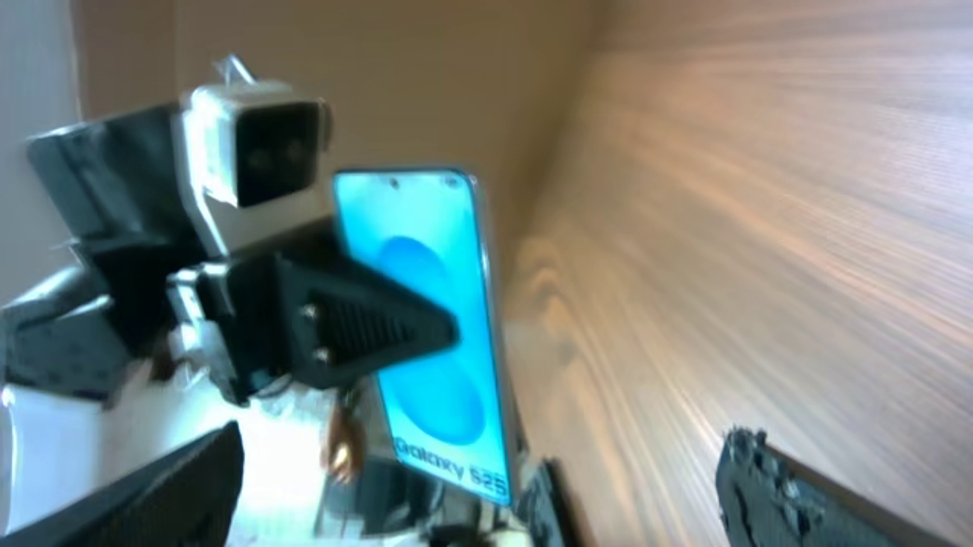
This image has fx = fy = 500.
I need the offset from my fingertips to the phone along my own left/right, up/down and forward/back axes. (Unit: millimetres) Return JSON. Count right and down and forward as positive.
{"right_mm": -24, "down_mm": -13, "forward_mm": 89}
